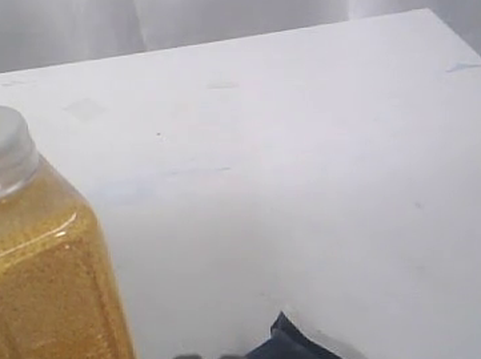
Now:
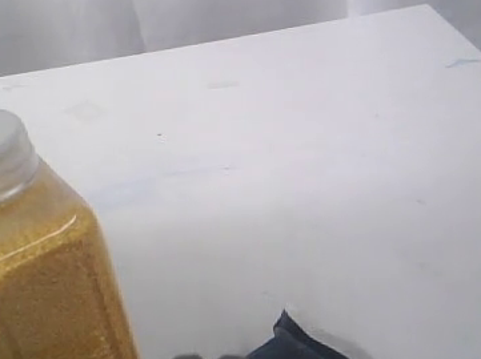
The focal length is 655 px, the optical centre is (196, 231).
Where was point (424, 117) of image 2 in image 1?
[423, 121]
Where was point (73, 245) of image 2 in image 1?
[73, 243]
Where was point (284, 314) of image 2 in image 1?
[281, 315]
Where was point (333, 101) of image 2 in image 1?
[333, 103]
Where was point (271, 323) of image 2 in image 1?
[268, 324]
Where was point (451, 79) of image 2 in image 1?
[450, 83]
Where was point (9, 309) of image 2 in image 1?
[8, 306]
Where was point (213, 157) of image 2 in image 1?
[212, 157]
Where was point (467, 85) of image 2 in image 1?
[466, 90]
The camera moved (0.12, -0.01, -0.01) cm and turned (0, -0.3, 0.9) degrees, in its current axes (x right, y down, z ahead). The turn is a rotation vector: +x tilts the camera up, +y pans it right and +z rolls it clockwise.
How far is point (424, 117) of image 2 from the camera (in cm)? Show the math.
In image 1: (423, 121)
Lens distortion: small
Without the rotation = (423, 121) rotated by (0, 0.3, -0.9) degrees = (425, 117)
Shift in x = 425 − 424 = 1 px, too small to triangulate
Depth by eye ≈ 49.9 cm
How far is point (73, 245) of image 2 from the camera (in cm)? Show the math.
In image 1: (73, 243)
Lens distortion: small
Without the rotation = (73, 243) rotated by (0, 0.3, -0.9) degrees = (77, 245)
Shift in x = 77 − 73 = 4 px, too small to triangulate
Depth by eye ≈ 22.5 cm
